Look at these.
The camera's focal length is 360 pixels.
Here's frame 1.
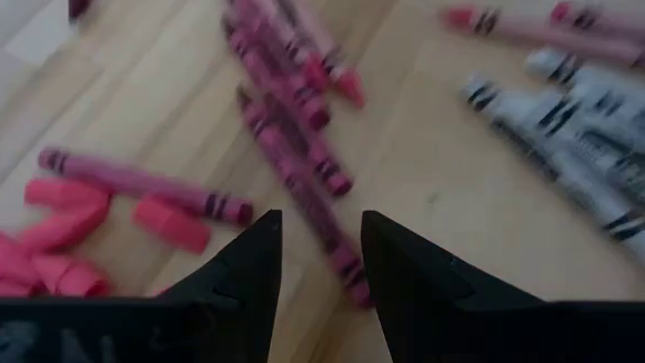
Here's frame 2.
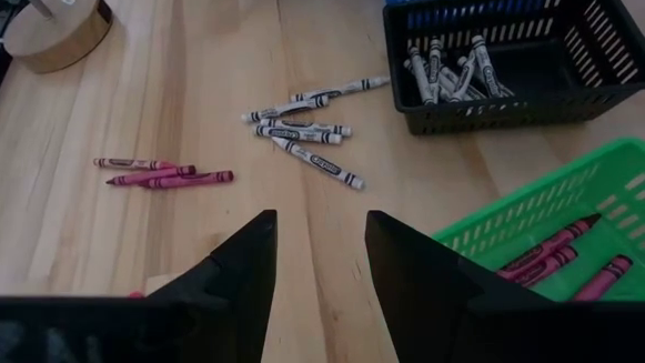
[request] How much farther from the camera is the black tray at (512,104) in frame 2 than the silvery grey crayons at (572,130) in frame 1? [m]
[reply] 0.108 m
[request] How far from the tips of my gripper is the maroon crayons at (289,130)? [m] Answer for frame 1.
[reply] Roughly 0.039 m
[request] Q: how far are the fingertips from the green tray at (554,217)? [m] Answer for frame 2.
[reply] Roughly 0.201 m
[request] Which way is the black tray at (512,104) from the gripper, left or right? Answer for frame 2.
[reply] Right
